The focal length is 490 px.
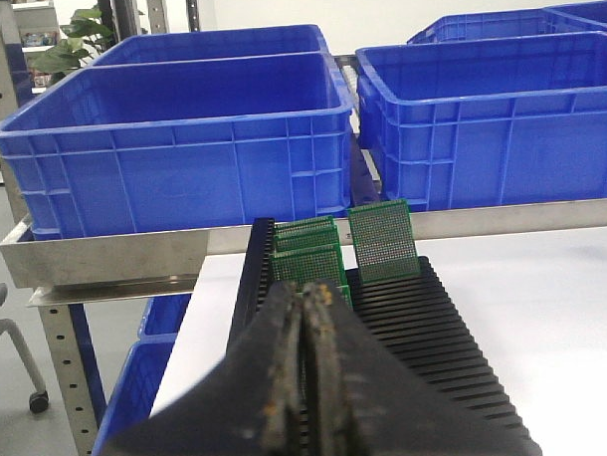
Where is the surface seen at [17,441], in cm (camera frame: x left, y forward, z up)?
(79.4, 138.9, -59.1)

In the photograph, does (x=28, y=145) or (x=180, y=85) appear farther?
(x=180, y=85)

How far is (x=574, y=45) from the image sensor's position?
0.823 metres

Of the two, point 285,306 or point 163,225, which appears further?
point 163,225

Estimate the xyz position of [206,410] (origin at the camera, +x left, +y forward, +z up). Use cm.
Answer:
(1.3, 6.6, -2.4)

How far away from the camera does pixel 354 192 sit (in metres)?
0.682

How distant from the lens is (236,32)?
1.081m

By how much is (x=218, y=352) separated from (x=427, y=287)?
20.0 centimetres

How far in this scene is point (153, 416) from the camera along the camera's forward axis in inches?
2.53

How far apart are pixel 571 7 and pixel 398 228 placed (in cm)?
93.2

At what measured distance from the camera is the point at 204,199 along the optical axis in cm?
60.9

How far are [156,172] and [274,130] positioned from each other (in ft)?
0.497

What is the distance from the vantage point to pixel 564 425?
34.6cm

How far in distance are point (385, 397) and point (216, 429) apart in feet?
0.080

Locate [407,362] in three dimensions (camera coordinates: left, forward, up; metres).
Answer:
(-0.077, 0.371, -0.100)

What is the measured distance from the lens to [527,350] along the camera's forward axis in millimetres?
421

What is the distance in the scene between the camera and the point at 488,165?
60.3 cm

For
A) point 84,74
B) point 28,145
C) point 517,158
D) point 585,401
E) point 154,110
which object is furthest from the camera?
point 154,110

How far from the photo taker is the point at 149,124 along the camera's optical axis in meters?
0.551

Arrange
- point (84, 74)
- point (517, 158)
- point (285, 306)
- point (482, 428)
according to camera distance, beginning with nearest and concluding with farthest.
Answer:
point (482, 428)
point (285, 306)
point (517, 158)
point (84, 74)

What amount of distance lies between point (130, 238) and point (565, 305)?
0.494 metres

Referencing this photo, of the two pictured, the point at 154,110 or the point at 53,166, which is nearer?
the point at 53,166

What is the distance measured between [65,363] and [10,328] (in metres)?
0.606
